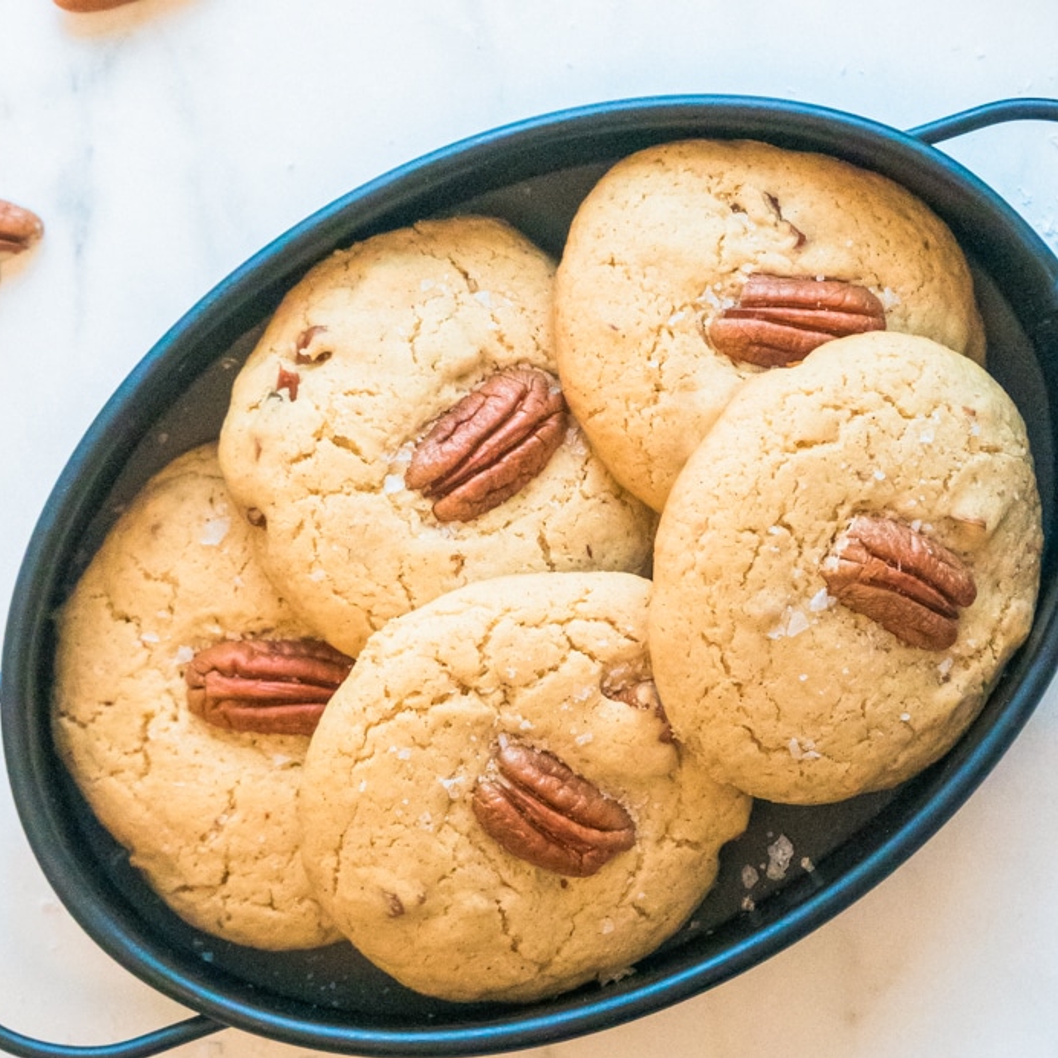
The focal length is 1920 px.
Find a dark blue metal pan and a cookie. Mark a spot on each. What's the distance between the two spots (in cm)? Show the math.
Dark blue metal pan: pixel (817, 840), depth ≈ 31.5 cm
Cookie: pixel (155, 730), depth ≈ 30.1 cm
Offset in the image plane ≈ 10.8 cm
Depth offset = 31.5 − 30.1 = 1.4 cm
Straight-line distance = √(offset in the image plane² + depth offset²) = √(10.8² + 1.4²) = 10.9 cm
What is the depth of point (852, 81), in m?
0.32
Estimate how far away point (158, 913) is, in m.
0.31
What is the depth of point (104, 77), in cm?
32.7
